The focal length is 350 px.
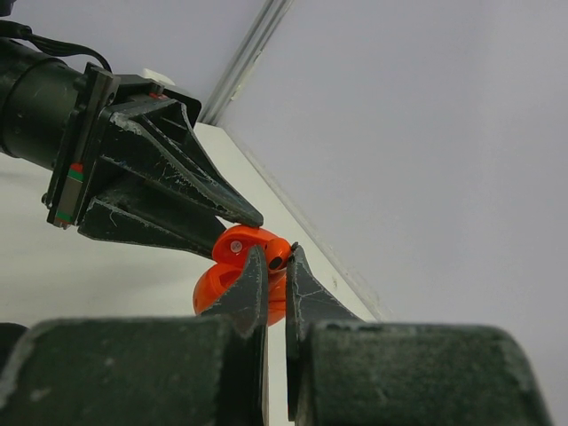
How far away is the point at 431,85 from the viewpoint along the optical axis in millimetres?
539

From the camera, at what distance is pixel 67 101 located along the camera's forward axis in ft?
0.55

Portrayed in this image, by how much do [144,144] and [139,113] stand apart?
0.02 metres

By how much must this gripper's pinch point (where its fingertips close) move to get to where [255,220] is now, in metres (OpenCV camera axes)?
(-0.012, -0.014, 0.017)

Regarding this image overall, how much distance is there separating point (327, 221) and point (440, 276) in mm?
215

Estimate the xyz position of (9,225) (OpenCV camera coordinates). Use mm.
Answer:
(-254, 11, 317)

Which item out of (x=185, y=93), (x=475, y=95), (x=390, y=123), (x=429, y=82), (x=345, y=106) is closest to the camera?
(x=185, y=93)

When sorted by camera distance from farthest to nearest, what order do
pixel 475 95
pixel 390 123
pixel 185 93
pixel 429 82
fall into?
1. pixel 390 123
2. pixel 429 82
3. pixel 475 95
4. pixel 185 93

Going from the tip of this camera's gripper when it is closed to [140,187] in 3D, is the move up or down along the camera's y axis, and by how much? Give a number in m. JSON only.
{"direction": "up", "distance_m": 0.030}

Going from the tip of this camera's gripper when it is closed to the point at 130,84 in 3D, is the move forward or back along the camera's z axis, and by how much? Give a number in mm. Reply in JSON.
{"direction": "forward", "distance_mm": 33}

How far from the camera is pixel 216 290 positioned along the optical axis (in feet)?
0.48

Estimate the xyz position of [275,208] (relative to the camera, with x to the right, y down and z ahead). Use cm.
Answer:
(-1.6, -1.2, 66.7)

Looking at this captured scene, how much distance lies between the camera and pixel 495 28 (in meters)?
0.49

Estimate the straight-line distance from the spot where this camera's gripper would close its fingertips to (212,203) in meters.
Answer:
0.04

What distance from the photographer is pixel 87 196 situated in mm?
159

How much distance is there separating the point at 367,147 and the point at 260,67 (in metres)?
0.31

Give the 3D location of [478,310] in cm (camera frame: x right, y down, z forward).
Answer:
(28.7, 14.1, 50.5)

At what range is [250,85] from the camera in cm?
75.8

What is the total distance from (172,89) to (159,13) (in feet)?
1.44

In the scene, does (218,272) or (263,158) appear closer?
(218,272)

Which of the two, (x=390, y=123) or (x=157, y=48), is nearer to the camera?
(x=390, y=123)

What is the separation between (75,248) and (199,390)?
37.2 centimetres

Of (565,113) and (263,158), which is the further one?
(263,158)

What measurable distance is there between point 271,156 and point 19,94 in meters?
0.58

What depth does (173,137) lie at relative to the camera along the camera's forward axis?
202 mm

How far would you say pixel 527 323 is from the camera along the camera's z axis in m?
0.47

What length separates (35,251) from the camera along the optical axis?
0.32 metres
